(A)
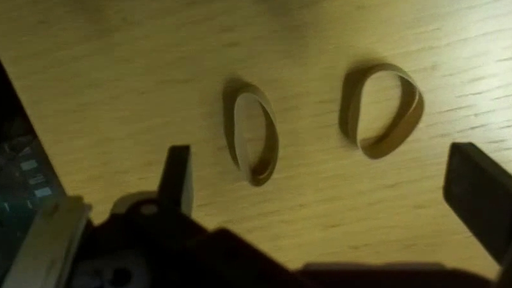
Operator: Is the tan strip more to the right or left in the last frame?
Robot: Right.
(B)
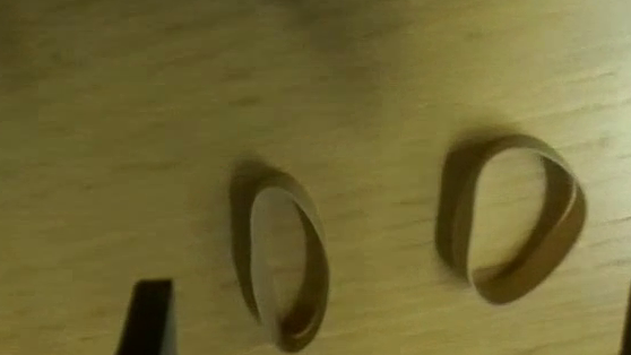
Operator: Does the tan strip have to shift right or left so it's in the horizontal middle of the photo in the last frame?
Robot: Left.
